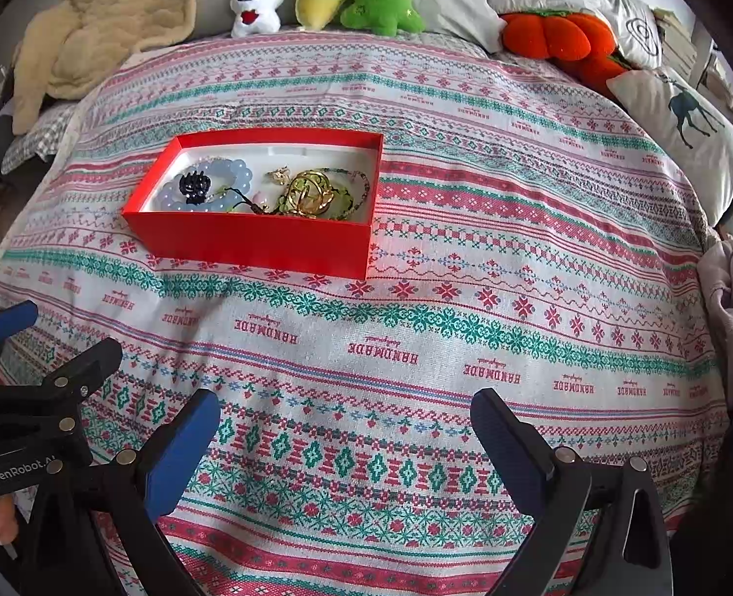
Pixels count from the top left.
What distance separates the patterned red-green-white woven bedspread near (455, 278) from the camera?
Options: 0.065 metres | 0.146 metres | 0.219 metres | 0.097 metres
0.219 metres
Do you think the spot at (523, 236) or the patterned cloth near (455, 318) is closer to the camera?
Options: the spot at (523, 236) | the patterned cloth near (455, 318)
the patterned cloth near (455, 318)
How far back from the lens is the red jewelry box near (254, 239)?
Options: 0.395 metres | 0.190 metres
0.190 metres
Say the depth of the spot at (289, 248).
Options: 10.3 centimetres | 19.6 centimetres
19.6 centimetres
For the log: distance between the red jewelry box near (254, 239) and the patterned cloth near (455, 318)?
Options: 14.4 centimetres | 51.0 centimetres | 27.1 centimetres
14.4 centimetres
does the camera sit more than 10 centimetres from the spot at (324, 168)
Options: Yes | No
Yes
